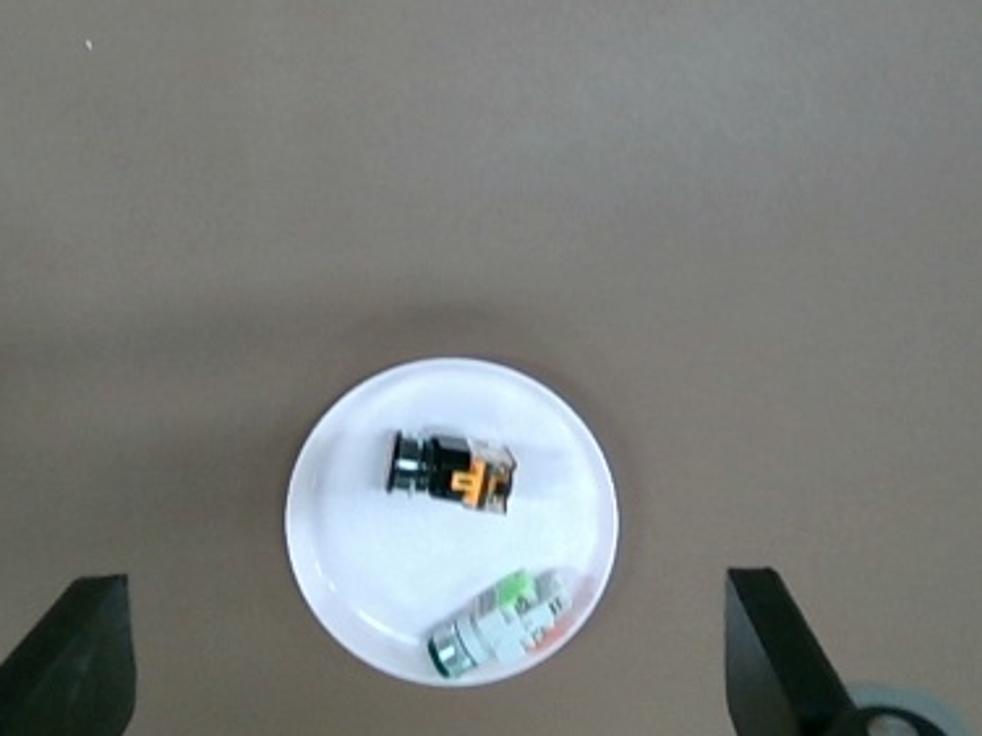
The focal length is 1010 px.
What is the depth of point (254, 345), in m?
0.574
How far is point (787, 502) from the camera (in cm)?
57.7
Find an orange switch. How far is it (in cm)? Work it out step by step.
Pixel: (453, 473)
Endpoints: (389, 457), (509, 482)
Apparent span = sqrt((509 - 389)^2 + (482 - 457)^2) = 123 px
Physical span ≈ 6.6 cm
Distance = focal length * physical span / apparent span = 1010 * 6.6 / 123 = 54.2 cm
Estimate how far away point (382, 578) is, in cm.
57.7
